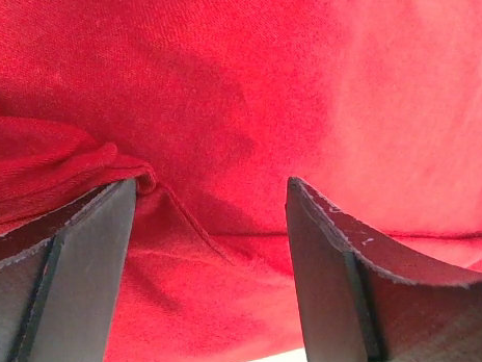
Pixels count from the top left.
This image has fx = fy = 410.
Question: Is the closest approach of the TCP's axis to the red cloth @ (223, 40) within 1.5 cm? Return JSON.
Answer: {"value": false}

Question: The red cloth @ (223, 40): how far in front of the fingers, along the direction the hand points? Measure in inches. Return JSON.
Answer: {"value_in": 1.5}

